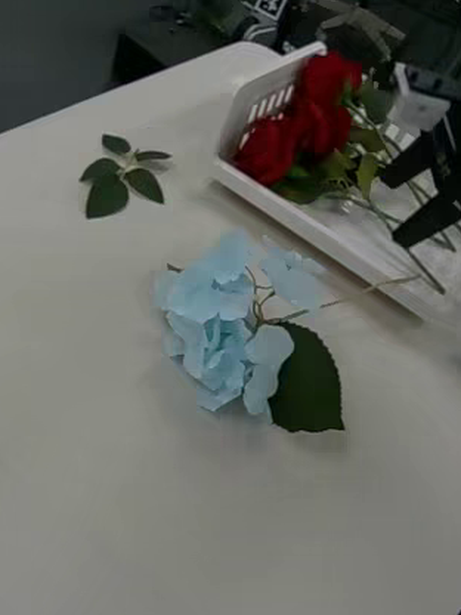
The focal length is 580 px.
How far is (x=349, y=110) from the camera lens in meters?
0.75

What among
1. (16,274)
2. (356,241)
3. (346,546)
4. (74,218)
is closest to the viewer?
(346,546)

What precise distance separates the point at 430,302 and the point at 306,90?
1.023ft

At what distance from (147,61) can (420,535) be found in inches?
84.98

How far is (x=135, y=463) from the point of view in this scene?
0.44m

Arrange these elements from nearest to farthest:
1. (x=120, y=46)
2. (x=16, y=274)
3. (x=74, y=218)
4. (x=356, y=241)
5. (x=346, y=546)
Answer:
1. (x=346, y=546)
2. (x=16, y=274)
3. (x=74, y=218)
4. (x=356, y=241)
5. (x=120, y=46)

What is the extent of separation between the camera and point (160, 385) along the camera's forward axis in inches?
19.49

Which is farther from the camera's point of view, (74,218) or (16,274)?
(74,218)

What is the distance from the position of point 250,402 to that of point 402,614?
19.7 centimetres

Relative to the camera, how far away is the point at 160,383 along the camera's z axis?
496mm

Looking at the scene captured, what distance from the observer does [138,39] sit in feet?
7.46

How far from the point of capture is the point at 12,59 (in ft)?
7.46

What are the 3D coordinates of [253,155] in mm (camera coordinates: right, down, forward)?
(27, -183, 720)

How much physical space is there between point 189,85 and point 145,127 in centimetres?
16.2

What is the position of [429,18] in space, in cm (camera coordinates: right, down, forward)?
(124.6, -181.8, 382.3)

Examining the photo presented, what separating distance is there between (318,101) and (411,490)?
1.554 feet

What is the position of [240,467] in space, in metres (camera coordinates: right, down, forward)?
(0.008, 0.131, 0.467)

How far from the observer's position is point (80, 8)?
9.059 feet

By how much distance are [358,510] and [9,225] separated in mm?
417

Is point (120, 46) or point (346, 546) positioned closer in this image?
point (346, 546)

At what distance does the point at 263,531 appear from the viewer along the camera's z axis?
17.16 inches

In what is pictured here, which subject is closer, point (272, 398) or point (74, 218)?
point (272, 398)

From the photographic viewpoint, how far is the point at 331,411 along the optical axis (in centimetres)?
48.4
